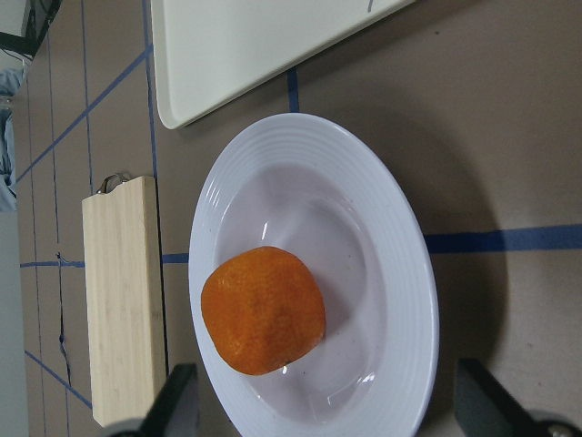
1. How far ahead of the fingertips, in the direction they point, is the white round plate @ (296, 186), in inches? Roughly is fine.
4 in
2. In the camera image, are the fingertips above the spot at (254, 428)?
yes
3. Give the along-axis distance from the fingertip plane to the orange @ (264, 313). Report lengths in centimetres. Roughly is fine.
7 cm
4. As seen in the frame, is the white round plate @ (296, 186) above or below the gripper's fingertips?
above
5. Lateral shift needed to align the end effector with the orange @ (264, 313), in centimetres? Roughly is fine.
3 cm left
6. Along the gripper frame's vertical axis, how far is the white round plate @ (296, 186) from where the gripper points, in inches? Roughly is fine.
3 in up
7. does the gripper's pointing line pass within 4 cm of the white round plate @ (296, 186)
no
